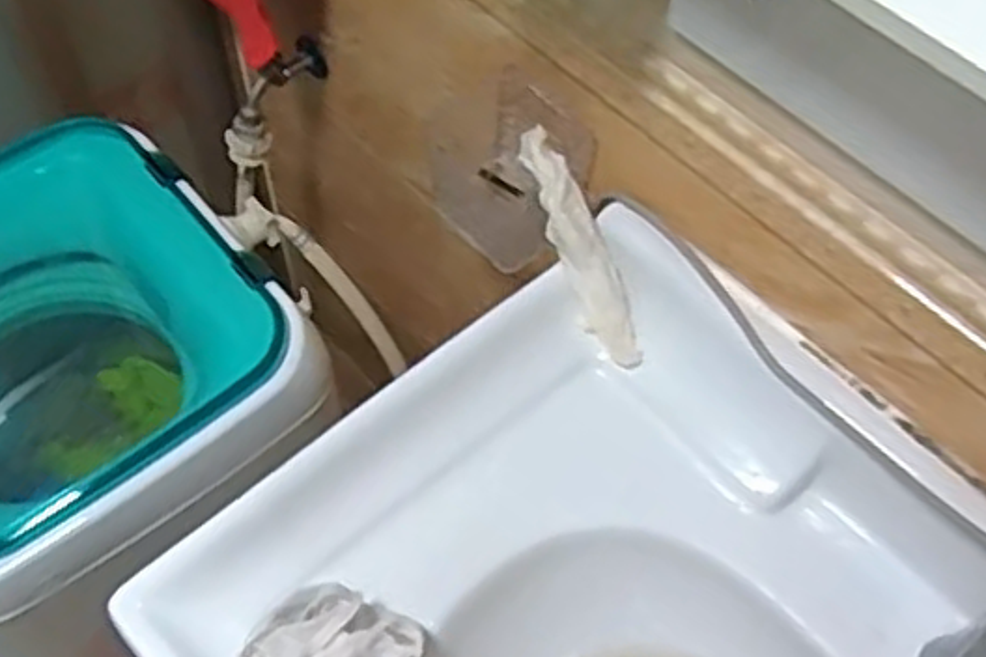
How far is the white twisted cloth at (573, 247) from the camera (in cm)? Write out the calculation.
Endpoints: (529, 129), (631, 368)
Real span ≈ 19.7 cm
Span in pixels = √((631 − 529)² + (368 − 129)²) = 260 px
Focal length ≈ 1090 px
Distance from the camera = focal length × real span ÷ span in pixels = 1090 × 19.7 ÷ 260 = 82.6 cm
